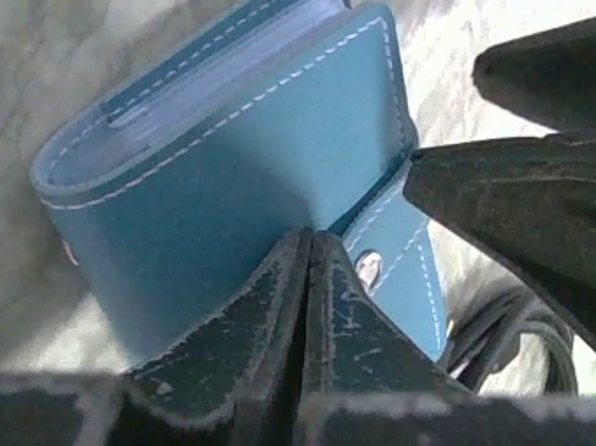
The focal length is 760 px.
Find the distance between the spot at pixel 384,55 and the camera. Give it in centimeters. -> The distance from the camera to the spot at pixel 384,55 is 14.7 centimeters.
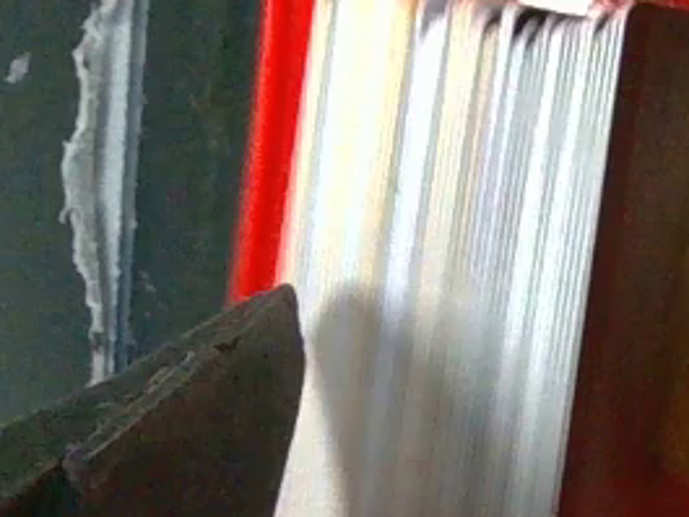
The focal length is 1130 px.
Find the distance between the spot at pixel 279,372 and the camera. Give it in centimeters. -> The distance from the camera to the spot at pixel 279,372 is 14.6 centimeters.
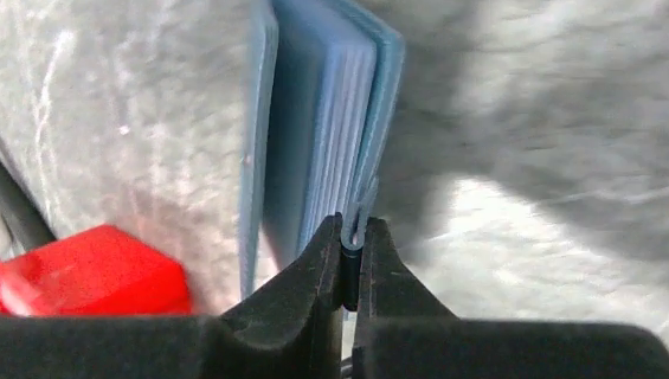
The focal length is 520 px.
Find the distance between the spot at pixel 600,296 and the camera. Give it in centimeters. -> The distance from the camera to the spot at pixel 600,296 is 14.4 centimeters.
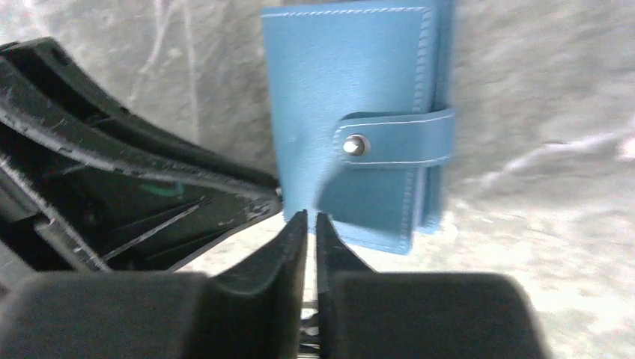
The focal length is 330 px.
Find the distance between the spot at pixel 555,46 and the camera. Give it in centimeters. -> The distance from the camera to the spot at pixel 555,46 is 11.4 centimeters.
